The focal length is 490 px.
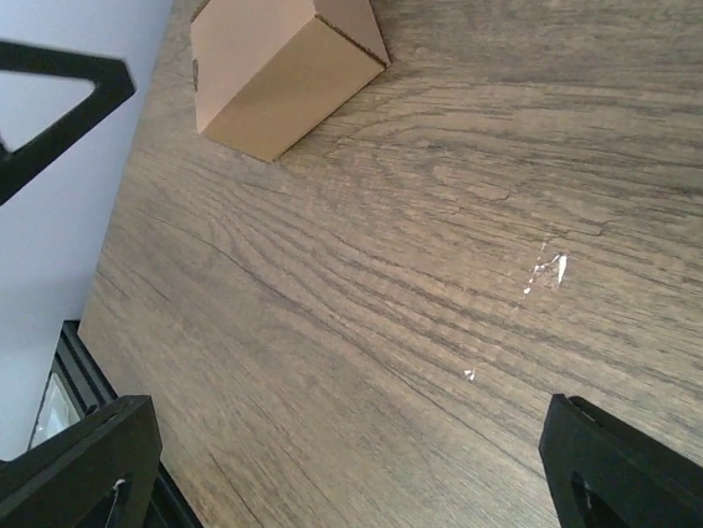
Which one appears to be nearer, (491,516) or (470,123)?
(491,516)

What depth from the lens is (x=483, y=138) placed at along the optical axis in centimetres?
24.0

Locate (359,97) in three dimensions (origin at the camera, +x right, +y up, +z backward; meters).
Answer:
(0.005, 0.105, -0.303)

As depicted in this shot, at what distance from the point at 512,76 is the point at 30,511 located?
0.242 meters

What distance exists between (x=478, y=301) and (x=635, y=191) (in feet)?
0.261

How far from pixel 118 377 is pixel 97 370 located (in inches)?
2.71

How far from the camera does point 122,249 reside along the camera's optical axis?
1.717 feet

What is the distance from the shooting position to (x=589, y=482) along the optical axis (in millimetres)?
84

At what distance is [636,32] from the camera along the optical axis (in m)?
0.198

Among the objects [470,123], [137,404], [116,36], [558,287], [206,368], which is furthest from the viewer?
[116,36]

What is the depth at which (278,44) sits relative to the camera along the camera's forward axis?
0.259 m

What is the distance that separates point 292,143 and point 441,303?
16.4cm

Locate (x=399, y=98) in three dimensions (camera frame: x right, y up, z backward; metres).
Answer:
(0.028, 0.096, -0.280)

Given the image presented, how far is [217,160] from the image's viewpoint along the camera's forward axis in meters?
0.410

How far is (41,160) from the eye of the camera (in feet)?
0.621

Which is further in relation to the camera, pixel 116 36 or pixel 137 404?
pixel 116 36

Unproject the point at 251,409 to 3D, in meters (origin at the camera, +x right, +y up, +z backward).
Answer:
(-0.069, -0.100, -0.334)

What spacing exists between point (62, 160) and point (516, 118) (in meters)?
0.539

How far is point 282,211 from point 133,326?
238 mm

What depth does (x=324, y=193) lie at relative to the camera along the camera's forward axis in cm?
31.3

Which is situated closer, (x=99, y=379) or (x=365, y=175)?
(x=365, y=175)

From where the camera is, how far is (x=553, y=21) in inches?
8.76

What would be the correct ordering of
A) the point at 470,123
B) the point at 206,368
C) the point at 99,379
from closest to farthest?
the point at 470,123 < the point at 206,368 < the point at 99,379
